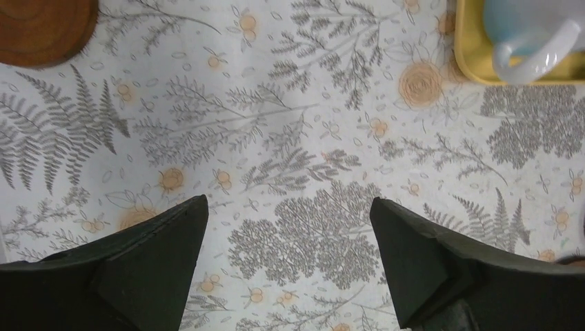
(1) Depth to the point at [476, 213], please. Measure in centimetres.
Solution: 28.4 centimetres
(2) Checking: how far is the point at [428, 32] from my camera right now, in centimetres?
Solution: 25.4 centimetres
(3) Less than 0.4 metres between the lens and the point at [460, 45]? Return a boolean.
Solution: true
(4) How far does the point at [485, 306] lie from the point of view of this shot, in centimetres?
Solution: 6.3 centimetres
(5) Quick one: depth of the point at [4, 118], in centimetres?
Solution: 24.3 centimetres
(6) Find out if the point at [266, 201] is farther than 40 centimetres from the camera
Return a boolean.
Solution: false
